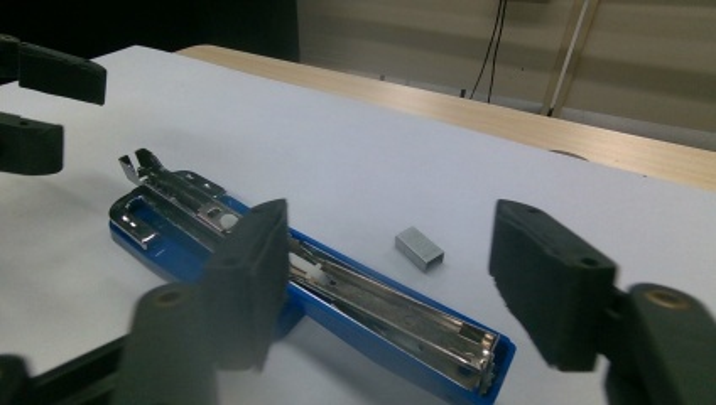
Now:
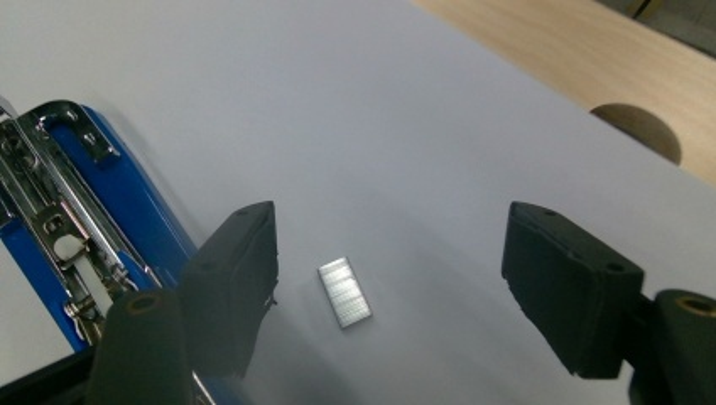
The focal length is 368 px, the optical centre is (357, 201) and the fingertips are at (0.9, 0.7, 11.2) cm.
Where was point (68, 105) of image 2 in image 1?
[188, 172]
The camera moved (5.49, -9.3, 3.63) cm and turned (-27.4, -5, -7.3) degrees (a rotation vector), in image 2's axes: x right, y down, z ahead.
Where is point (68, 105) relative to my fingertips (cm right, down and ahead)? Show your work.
Same point in image 1: (188, 172)
Lens distortion: small
Without the rotation = (188, 172) rotated by (27.4, 5, 7.3) degrees = (217, -47)
Disparity in y = -47 - 105 = -152 px
Pixels from centre = -47 - 201 = -248 px
Depth = (focal length * move down - pixels from centre * move ahead) / disparity = (368 * (-9.3) - (-248) * 3.63) / (-152) = (-3422.4 - (-900.24)) / (-152) = -2522.16 / (-152) = 16.6 cm
Right of the camera: about -13.2 cm
Down from the camera: about -4.4 cm
From the fingertips = (right, down, depth) - fingertips = (-13.2, -4.4, 16.6) - (0.9, 0.7, 11.2) = (-14.1, -5.1, 5.4) cm
Is that point where the fingertips would close? no
